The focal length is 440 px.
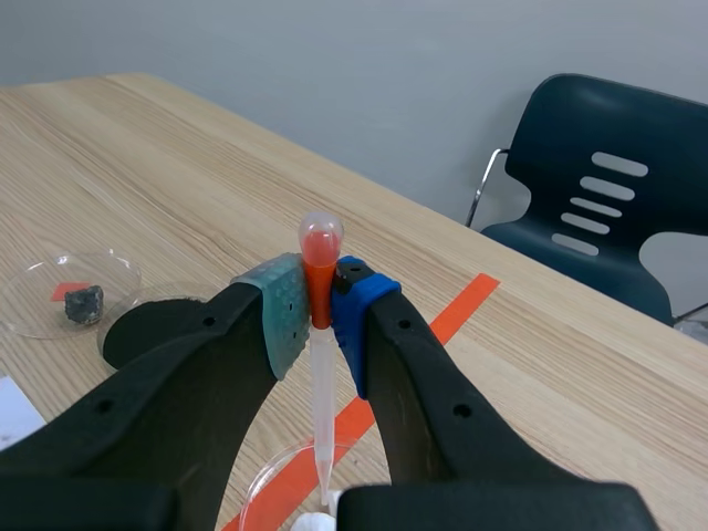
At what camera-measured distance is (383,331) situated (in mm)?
87

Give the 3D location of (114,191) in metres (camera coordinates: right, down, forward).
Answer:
(-0.246, -0.072, 0.429)

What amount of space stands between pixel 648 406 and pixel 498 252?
0.616ft

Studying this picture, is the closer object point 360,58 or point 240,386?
point 240,386

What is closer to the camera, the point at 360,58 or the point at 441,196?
the point at 360,58

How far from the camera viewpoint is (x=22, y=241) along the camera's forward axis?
13.79 inches

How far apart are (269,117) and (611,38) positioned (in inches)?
28.18

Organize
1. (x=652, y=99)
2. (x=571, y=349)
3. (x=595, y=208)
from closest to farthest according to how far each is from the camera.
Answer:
(x=571, y=349), (x=652, y=99), (x=595, y=208)

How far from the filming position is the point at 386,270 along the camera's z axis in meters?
0.392

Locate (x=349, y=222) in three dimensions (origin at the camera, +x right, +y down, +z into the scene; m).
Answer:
(-0.012, -0.041, 0.445)

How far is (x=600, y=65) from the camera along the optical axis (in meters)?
0.821

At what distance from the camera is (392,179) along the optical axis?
105.0 cm

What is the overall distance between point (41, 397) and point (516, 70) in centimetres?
91.2

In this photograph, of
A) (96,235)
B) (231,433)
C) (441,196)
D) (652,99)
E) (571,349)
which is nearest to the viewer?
(231,433)

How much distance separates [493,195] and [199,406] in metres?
1.015

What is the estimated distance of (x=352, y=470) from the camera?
0.787ft

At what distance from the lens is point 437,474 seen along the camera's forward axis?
60 millimetres

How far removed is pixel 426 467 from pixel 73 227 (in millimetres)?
410

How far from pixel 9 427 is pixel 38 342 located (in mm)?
62

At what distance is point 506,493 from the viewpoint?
0.145 feet

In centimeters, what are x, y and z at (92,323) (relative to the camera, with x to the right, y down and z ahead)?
(-18.4, 4.1, 29.4)

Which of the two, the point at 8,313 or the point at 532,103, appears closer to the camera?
the point at 8,313

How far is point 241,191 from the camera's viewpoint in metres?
0.463
